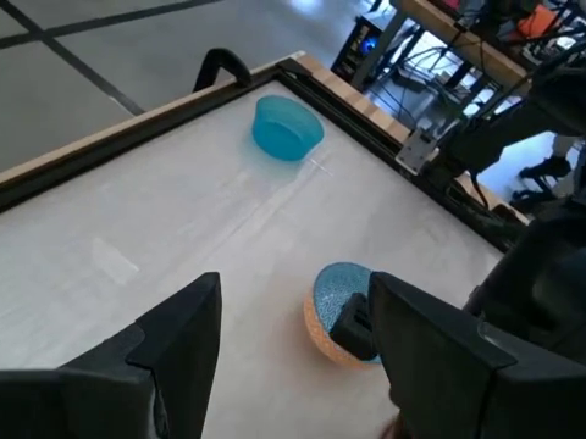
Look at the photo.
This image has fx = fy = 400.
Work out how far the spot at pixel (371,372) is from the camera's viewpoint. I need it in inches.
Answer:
Approximately 18.5 inches.
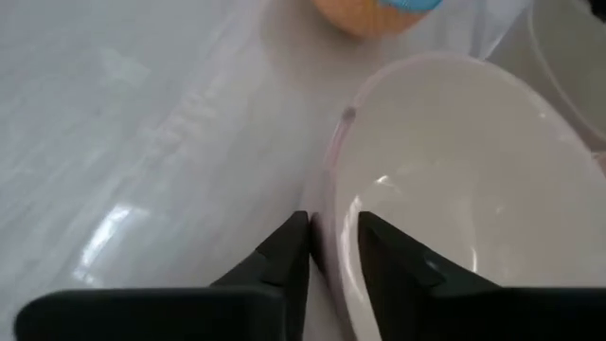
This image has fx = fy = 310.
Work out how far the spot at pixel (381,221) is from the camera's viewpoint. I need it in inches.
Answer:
Approximately 3.8 inches.
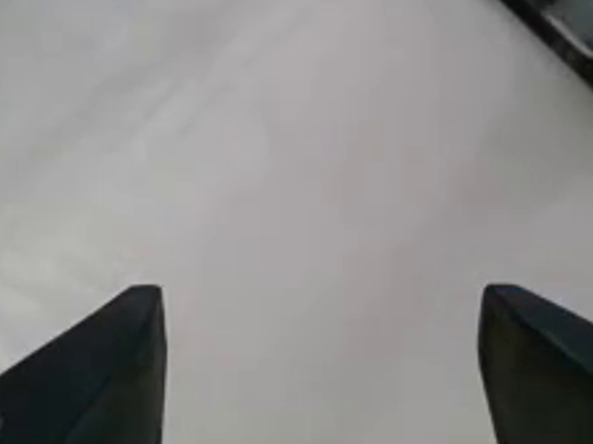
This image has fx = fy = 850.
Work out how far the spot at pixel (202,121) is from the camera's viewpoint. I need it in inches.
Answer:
Approximately 19.1 inches.
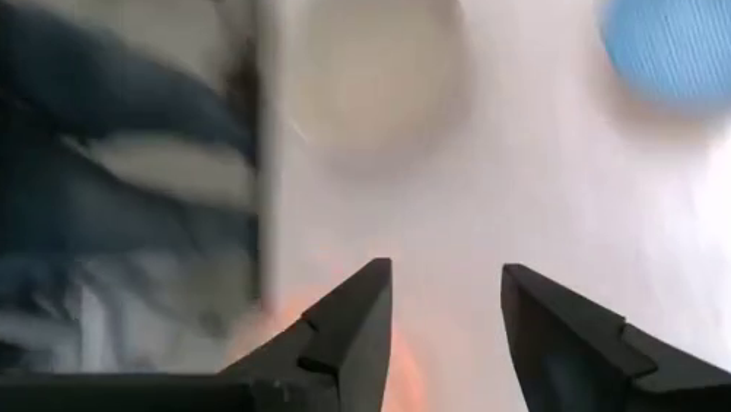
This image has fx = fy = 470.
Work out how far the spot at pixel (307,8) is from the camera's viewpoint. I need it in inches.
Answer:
Approximately 18.6 inches.
